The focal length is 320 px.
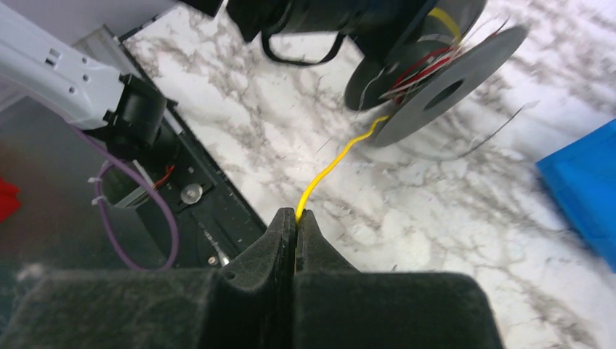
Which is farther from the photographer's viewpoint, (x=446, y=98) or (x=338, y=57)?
(x=338, y=57)

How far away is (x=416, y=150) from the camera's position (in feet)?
1.501

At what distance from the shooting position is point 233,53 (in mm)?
536

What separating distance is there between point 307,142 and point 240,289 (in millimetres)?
436

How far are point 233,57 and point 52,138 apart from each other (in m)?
0.318

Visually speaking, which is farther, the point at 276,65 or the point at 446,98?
the point at 276,65

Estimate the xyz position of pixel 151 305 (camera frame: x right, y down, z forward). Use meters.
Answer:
(-0.016, 0.013, 0.032)

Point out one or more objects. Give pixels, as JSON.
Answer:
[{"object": "thin yellow cable", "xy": [332, 165]}, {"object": "dark grey plastic spool", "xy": [443, 90]}]

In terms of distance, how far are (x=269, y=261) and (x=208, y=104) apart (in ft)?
1.540

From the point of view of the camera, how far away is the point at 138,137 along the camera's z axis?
357 mm

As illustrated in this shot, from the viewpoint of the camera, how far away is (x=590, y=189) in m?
0.371

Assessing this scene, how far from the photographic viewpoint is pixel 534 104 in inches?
18.53

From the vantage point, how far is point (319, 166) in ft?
1.513

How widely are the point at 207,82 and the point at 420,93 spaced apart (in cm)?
36.4

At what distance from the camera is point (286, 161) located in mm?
466

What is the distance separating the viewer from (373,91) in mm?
312

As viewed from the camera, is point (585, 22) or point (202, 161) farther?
point (585, 22)

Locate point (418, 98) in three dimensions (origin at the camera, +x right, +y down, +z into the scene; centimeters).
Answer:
(10.5, -7.5, 30.2)
